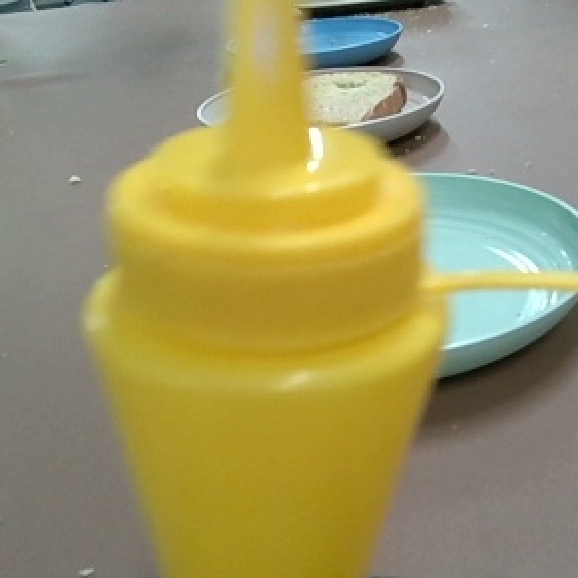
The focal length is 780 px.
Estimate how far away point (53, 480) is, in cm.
27.8
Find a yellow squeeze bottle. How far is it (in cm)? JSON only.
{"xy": [267, 326], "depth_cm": 6.8}
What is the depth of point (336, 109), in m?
0.607
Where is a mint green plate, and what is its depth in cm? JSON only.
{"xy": [486, 225], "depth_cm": 40.9}
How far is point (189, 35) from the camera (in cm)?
110.2
